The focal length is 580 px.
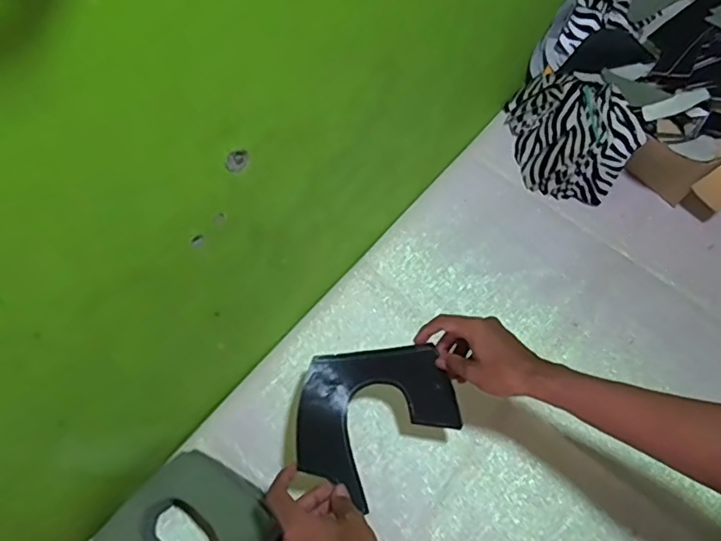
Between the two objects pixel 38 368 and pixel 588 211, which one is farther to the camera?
pixel 588 211

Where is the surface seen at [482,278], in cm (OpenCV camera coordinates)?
(17.0, 1.1, 78.7)

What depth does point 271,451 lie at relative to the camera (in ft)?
2.39

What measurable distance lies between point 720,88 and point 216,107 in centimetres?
63.2

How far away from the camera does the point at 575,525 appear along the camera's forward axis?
65.3 centimetres

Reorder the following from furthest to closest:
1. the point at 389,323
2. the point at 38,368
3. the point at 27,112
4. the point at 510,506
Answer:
the point at 389,323, the point at 510,506, the point at 38,368, the point at 27,112

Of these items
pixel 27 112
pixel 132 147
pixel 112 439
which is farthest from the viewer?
pixel 112 439

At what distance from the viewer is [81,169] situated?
0.38 m

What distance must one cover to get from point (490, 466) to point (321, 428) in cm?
21.0

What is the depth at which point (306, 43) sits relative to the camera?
431 mm

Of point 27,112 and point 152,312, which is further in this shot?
point 152,312

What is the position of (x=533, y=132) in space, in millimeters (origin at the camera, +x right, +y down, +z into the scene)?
(257, -205, 827)

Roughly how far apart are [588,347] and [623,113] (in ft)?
1.03

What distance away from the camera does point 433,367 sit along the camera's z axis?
651 mm

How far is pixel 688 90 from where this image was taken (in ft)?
2.35

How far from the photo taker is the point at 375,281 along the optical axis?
2.607ft

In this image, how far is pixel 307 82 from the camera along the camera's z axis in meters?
0.47

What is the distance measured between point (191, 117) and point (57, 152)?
3.41 inches

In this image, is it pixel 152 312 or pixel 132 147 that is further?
pixel 152 312

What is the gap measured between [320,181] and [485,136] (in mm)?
375

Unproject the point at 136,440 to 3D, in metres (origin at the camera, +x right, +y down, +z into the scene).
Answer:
(-0.219, 0.170, 0.636)

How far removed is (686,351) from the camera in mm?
716

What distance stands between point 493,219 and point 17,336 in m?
0.58
